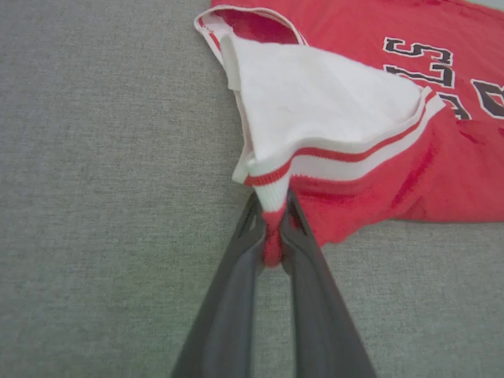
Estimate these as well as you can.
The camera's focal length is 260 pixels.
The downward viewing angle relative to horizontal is 70°.
